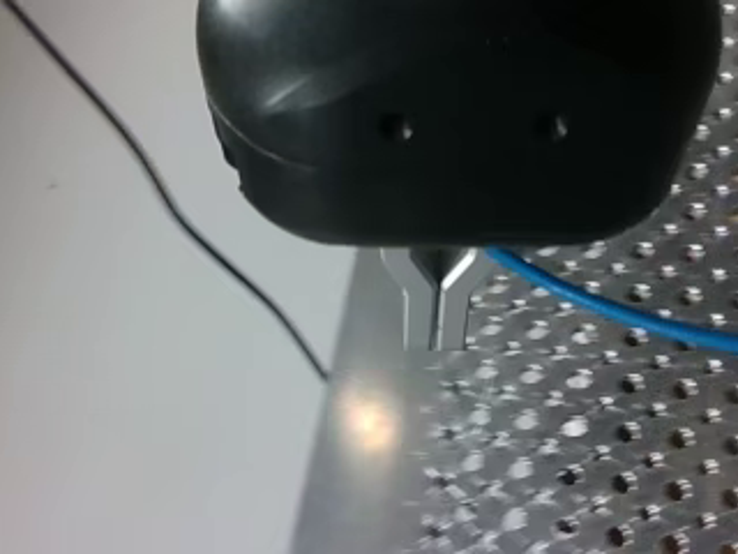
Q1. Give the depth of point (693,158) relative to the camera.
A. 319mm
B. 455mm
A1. A.

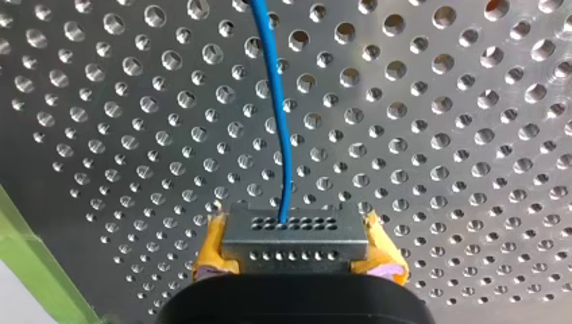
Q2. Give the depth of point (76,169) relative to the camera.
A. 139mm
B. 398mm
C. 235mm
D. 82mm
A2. C.

